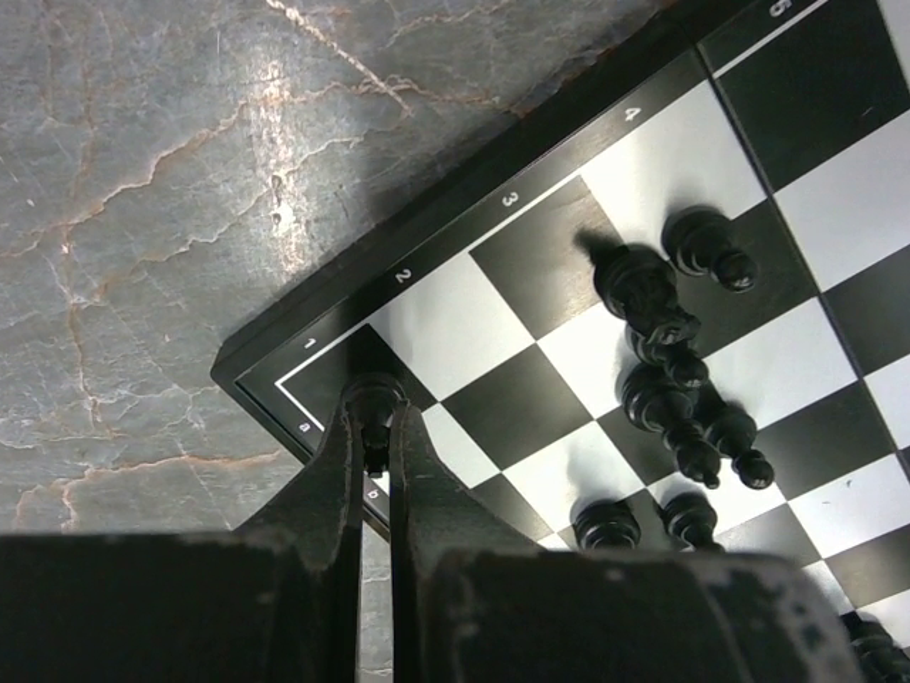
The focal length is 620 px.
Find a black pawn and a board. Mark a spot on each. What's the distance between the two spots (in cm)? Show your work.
Black pawn: pixel (698, 245), depth ≈ 14.1 cm
Board: pixel (778, 113), depth ≈ 13.4 cm
Difference across the image ≈ 3.1 cm
Depth difference = 14.1 − 13.4 = 0.7 cm
Distance = √(difference across the image² + depth difference²) = √(3.1² + 0.7²) = 3.2 cm
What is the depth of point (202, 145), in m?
0.156
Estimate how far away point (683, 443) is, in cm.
15.7
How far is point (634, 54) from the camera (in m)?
0.134
